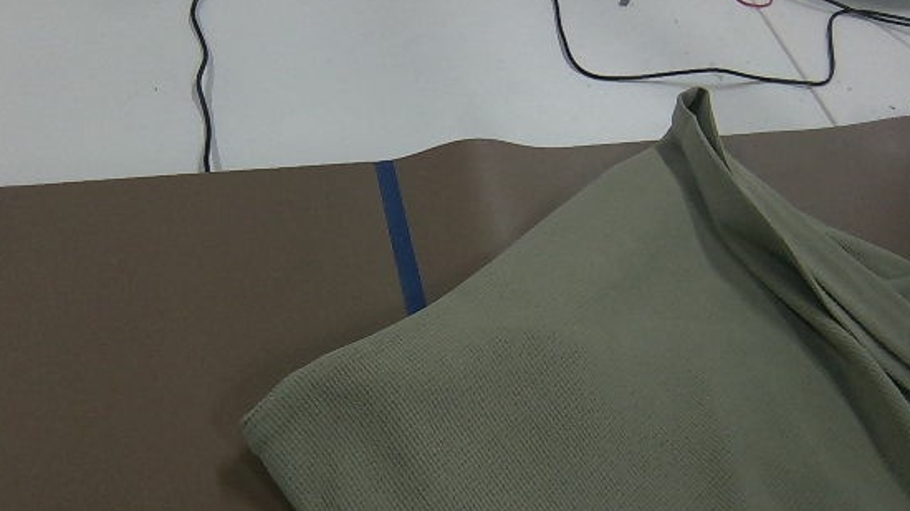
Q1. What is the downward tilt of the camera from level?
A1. roughly 52 deg

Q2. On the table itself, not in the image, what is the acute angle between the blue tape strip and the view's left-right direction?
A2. roughly 78 deg

